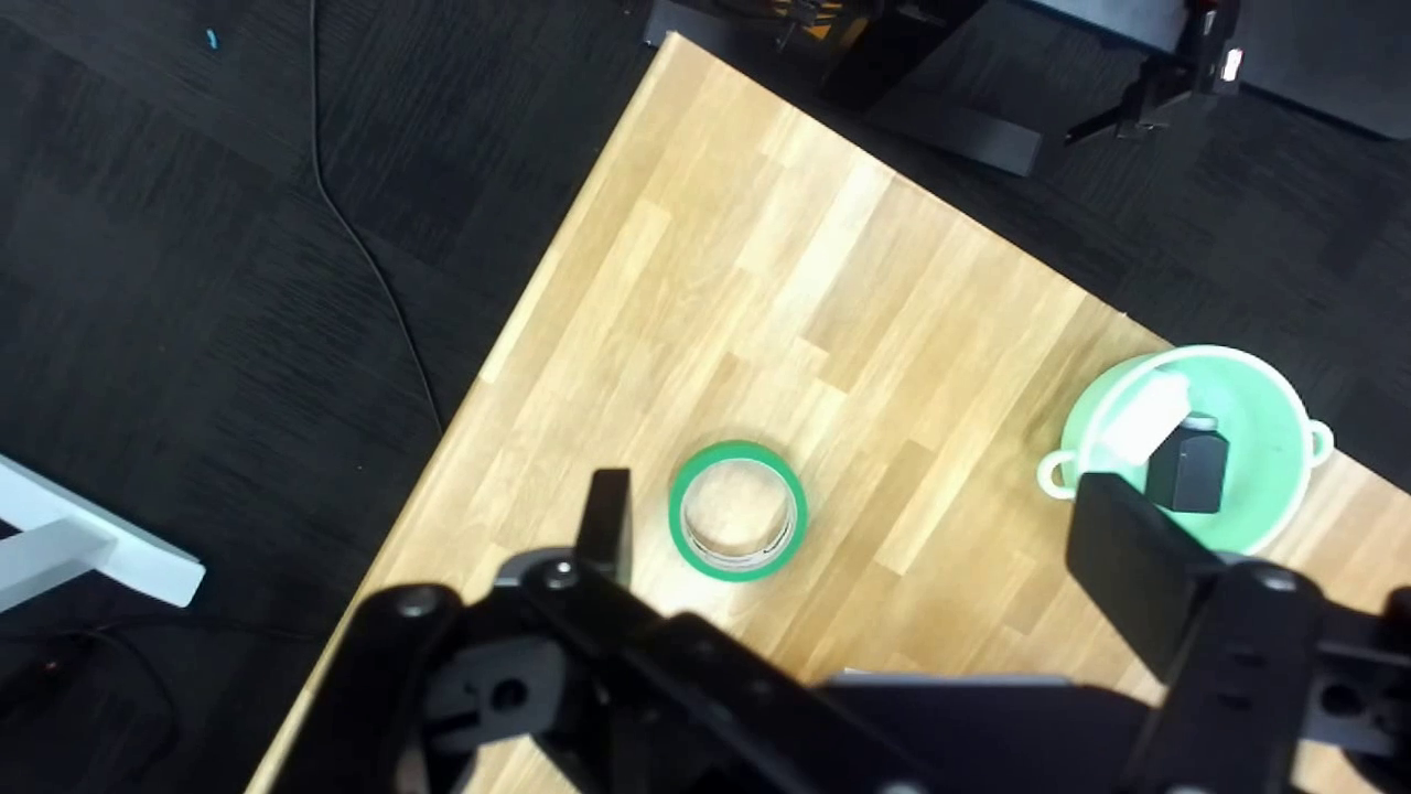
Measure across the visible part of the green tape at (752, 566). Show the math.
Real size ≈ 10.2 cm
Edges: (738, 440), (738, 581)
Apparent size = 581 - 440 = 141 px
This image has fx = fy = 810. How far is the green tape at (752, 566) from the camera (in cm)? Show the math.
Depth = focal length × real size / apparent size = 810 × 10.2 / 141 = 58.6 cm
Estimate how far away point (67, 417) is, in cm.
134.1
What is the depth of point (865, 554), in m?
0.61
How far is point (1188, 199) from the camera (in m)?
1.34
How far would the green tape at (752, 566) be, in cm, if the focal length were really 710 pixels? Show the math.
Depth = focal length × real size / apparent size = 710 × 10.2 / 141 = 51.4 cm
